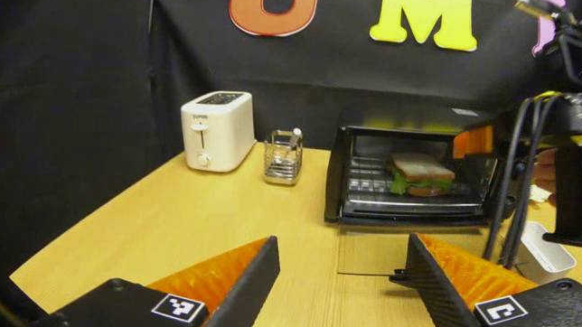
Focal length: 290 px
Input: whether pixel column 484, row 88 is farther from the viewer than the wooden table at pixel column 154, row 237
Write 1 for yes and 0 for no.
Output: 1
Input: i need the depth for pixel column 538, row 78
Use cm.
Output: about 62.5 centimetres
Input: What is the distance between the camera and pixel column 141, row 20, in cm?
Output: about 70.6 centimetres
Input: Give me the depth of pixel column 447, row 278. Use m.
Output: about 0.096 metres
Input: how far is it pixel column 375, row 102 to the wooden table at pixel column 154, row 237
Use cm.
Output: about 68.7 centimetres
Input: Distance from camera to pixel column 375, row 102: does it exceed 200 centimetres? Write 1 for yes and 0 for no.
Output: 0
